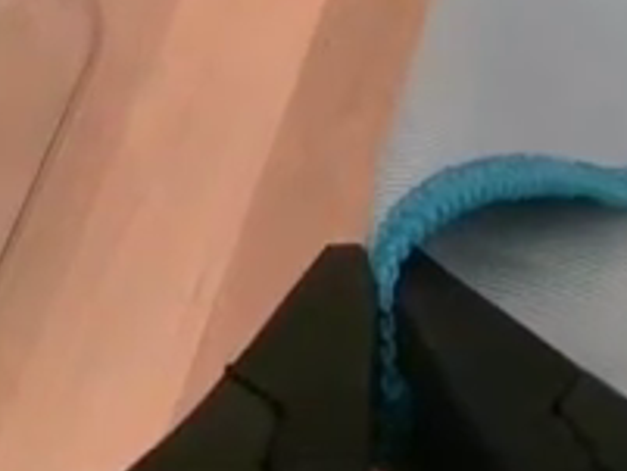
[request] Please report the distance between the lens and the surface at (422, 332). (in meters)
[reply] The depth is 0.086 meters.
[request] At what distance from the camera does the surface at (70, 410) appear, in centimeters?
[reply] About 28.7 centimeters.
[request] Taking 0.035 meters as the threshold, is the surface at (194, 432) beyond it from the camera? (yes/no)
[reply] yes
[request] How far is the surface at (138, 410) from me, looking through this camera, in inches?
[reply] It's roughly 11.2 inches from the lens.
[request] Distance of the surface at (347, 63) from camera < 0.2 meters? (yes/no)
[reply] no
